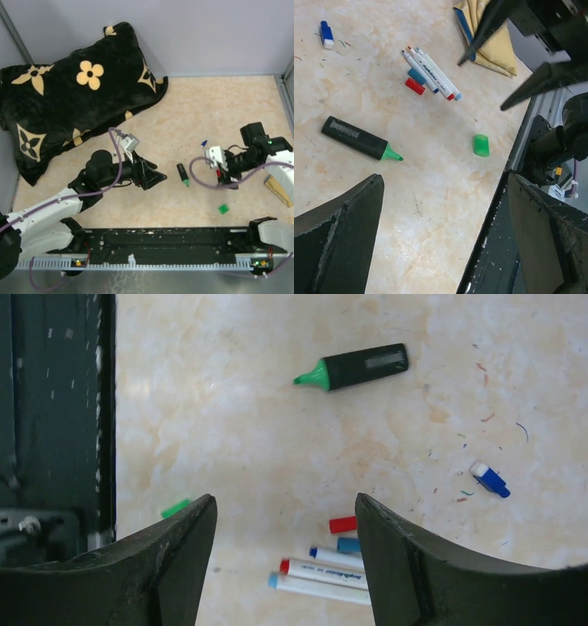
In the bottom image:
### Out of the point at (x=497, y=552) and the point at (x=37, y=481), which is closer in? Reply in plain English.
The point at (x=37, y=481), I think.

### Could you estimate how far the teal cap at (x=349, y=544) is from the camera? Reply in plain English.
It's about 0.26 metres away.

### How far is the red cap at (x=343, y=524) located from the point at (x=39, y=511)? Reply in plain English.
Roughly 0.25 metres in a straight line.

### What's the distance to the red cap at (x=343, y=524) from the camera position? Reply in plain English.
Depth: 0.26 metres.

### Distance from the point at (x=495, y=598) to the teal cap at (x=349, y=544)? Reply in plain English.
Somewhere around 0.22 metres.

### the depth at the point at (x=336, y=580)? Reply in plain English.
Somewhere near 0.26 metres.

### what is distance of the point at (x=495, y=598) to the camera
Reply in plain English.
Roughly 0.05 metres.

